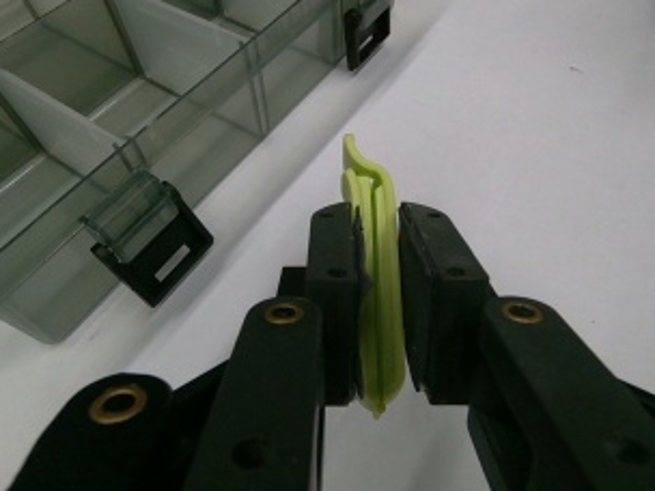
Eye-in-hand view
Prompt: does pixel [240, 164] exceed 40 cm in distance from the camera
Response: no

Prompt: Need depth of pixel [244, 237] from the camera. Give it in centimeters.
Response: 15.2

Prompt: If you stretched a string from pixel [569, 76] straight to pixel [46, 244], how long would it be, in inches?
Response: 7.7

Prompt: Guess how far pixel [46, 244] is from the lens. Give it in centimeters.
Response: 11.1

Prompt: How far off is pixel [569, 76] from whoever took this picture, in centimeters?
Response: 18.9

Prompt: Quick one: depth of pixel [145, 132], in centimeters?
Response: 12.1

